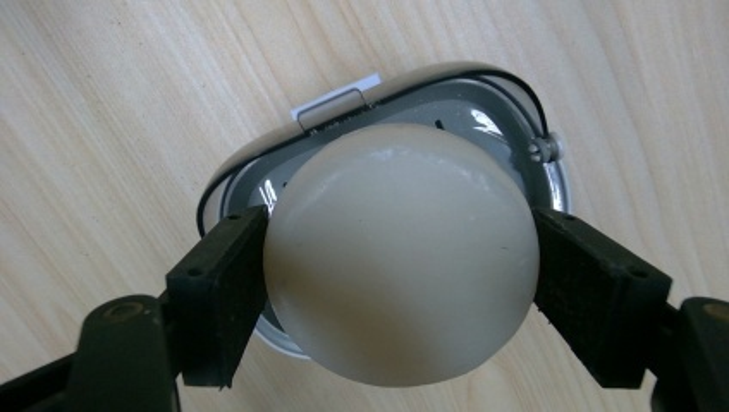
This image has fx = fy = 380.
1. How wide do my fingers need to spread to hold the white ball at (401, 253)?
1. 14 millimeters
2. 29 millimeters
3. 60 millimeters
3
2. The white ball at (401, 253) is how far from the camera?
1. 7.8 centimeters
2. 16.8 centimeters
1
